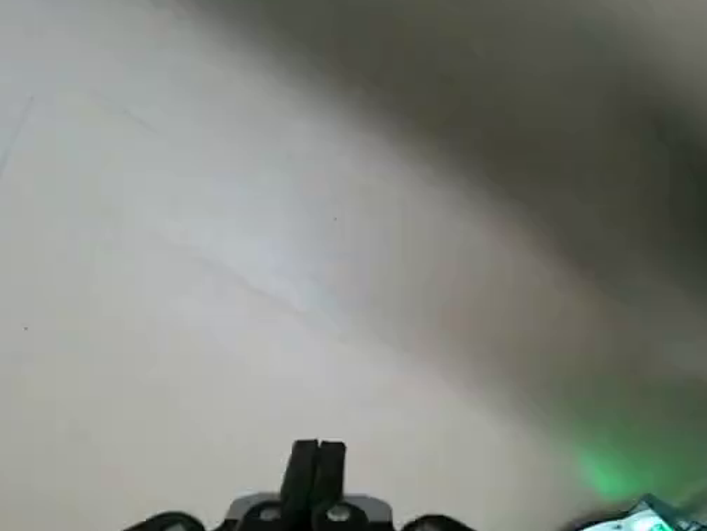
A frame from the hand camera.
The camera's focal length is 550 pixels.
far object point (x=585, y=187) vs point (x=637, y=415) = point (x=637, y=415)
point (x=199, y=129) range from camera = 14.8 in
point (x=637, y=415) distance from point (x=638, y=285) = 6.0 in
